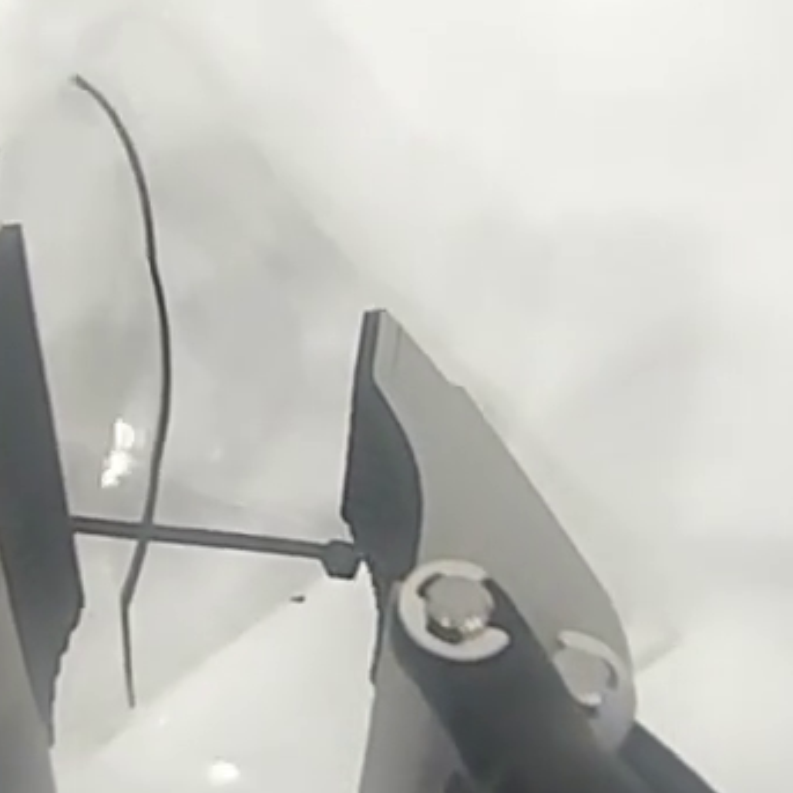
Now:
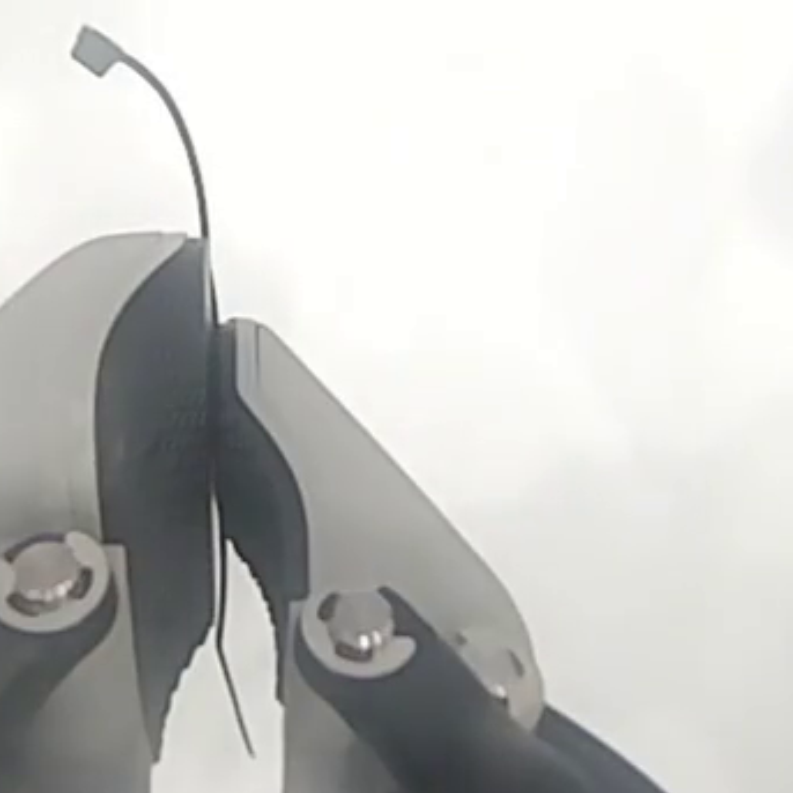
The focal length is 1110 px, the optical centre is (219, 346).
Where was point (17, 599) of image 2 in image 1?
moved
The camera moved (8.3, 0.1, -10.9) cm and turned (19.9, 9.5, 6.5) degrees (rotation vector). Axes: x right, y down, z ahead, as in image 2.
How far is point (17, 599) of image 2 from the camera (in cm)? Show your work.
Match in image 1: it moved, so can't triangulate
Estimated depth ~ 9.2 cm
